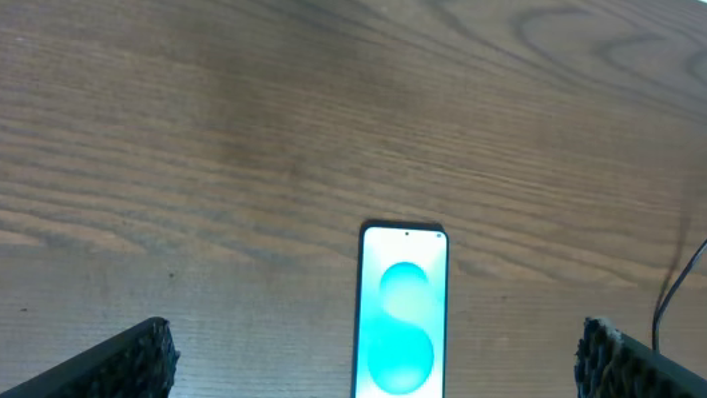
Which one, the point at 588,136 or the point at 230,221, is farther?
the point at 588,136

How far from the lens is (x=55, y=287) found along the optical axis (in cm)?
29.2

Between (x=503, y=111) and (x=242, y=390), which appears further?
(x=503, y=111)

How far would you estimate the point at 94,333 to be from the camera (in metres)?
0.294

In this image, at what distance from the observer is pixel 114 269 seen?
30.2 cm

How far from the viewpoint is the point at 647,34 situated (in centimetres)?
46.4

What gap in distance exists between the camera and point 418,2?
1.274 feet

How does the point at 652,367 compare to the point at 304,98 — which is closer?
the point at 652,367

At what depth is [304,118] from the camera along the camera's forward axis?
347 mm

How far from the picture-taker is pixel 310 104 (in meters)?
0.350

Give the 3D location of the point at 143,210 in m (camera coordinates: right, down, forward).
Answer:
(-0.144, 0.008, 0.311)

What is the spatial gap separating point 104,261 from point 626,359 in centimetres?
31.0

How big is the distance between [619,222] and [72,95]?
48.4 cm

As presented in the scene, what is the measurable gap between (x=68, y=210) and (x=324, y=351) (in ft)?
0.657

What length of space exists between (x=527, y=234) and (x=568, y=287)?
0.219 feet

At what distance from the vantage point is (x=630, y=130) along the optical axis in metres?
0.439

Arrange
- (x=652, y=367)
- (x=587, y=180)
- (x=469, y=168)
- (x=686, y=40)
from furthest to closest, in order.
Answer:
(x=686, y=40)
(x=587, y=180)
(x=469, y=168)
(x=652, y=367)

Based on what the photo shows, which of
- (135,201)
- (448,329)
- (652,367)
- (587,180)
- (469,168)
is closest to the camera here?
(652,367)

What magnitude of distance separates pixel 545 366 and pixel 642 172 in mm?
230

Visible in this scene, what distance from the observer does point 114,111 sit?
313mm

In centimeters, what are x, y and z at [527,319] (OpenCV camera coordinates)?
(15.6, 10.8, 37.9)

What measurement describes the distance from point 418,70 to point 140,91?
8.71 inches

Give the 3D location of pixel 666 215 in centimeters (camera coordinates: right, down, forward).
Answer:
(33.5, 1.8, 43.8)
